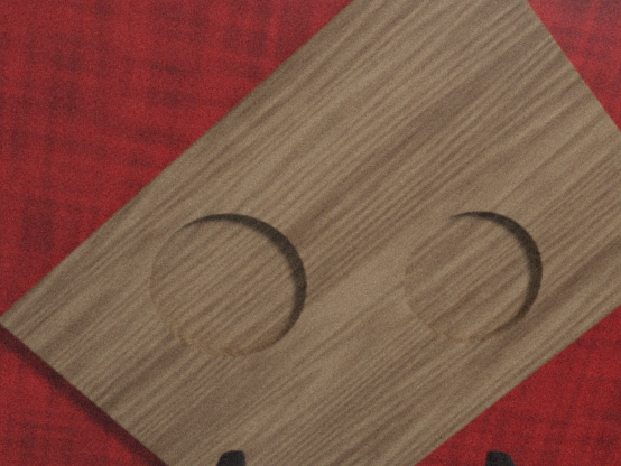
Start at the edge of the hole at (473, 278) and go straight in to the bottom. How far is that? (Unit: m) Approx. 0.004 metres
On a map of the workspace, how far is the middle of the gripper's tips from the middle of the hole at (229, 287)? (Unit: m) Approx. 0.031 metres
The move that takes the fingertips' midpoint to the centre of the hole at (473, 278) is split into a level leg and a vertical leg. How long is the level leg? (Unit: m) Approx. 0.045 metres
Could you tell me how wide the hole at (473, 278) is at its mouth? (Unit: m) Approx. 0.045 metres
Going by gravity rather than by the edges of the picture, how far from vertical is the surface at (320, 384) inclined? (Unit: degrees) Approx. 90°
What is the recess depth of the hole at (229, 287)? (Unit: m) Approx. 0.006 metres
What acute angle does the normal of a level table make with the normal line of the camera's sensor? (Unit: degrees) Approx. 18°
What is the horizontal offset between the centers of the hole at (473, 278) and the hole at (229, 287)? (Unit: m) Approx. 0.076 metres
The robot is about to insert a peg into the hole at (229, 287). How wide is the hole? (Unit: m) Approx. 0.047 metres
